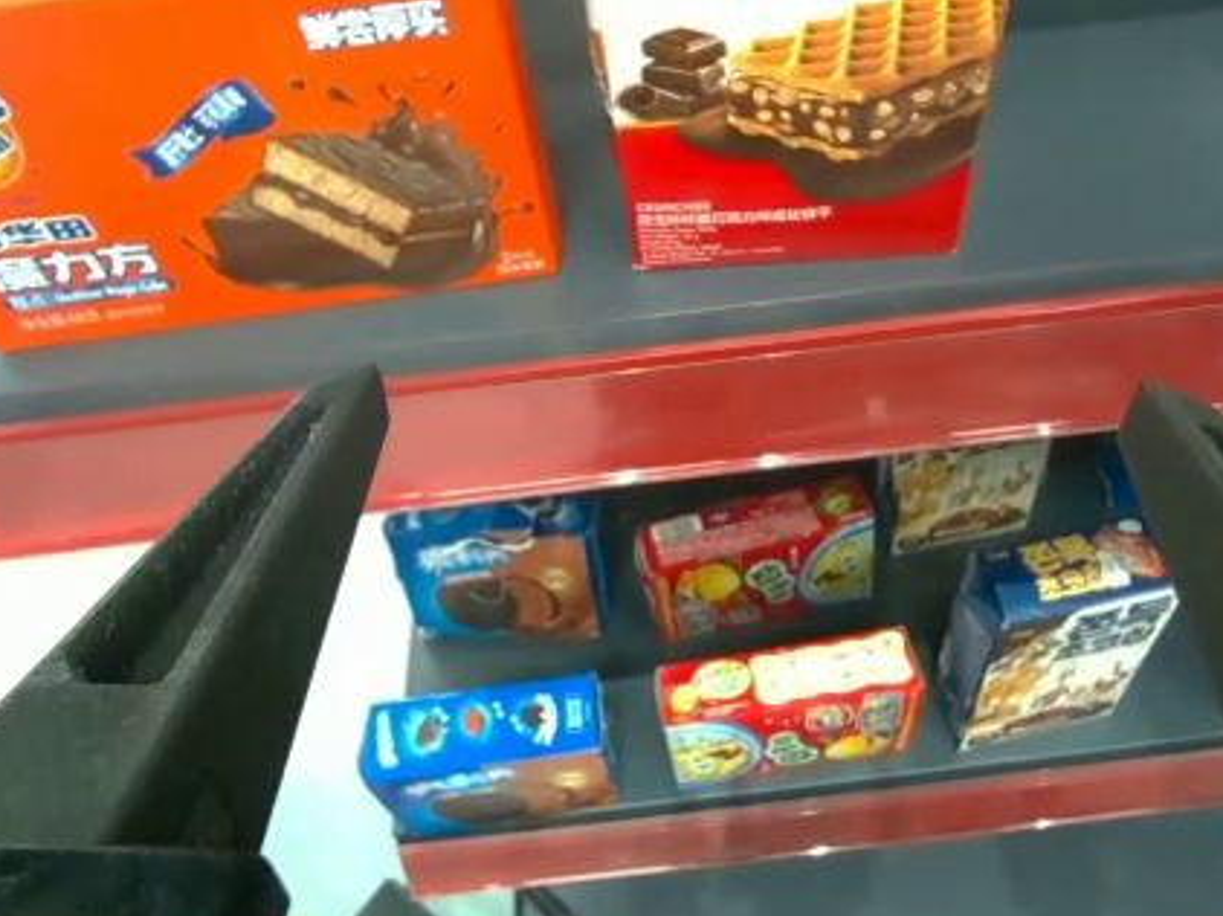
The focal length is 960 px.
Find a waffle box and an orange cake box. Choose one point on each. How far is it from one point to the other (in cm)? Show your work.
Waffle box: at (798, 42), depth ≈ 22.3 cm
Orange cake box: at (186, 128), depth ≈ 23.1 cm
Offset across the image ≈ 14.9 cm
Depth offset = 23.1 − 22.3 = 0.8 cm
Distance = √(offset across the image² + depth offset²) = √(14.9² + 0.8²) = 14.9 cm
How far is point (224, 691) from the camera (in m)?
0.084
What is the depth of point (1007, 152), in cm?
30.3
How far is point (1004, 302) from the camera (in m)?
0.268
